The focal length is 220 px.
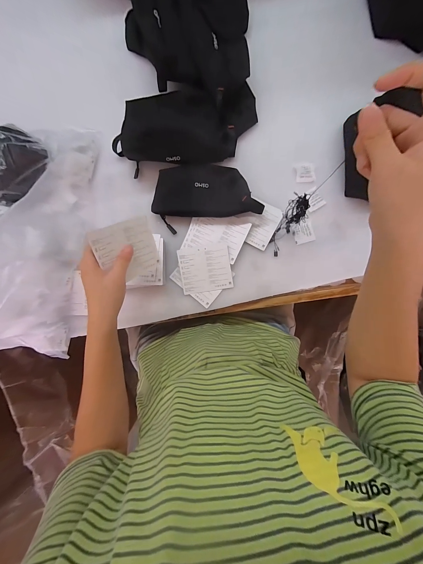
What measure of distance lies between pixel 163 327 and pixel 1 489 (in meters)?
1.037

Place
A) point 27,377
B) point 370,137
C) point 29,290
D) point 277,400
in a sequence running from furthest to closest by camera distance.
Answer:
1. point 27,377
2. point 29,290
3. point 277,400
4. point 370,137

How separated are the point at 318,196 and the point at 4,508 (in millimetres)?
1489

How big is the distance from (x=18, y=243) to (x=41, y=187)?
11.6 cm

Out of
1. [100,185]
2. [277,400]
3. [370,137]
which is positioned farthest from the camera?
[100,185]

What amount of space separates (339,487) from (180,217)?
1.419 feet

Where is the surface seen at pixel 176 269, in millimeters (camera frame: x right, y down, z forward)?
(-70, -25, 436)

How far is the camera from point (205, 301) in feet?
1.413

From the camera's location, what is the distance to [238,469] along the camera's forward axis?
8.05 inches

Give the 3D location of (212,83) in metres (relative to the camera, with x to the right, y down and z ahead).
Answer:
(0.002, -0.378, 0.411)

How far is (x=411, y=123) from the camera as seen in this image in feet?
0.588

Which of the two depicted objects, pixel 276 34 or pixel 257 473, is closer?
pixel 257 473

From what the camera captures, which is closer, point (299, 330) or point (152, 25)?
point (152, 25)

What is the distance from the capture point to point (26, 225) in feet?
1.168

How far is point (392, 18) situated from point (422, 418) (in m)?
0.718

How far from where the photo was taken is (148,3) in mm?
369

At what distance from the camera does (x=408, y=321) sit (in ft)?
0.778

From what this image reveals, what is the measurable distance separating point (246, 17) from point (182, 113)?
0.251 meters

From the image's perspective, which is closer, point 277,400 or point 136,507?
point 136,507

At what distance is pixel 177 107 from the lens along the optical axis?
1.379 feet

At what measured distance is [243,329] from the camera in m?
0.467

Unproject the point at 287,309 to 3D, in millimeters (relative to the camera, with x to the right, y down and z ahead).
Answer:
(183, 66, 520)

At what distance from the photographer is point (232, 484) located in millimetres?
195
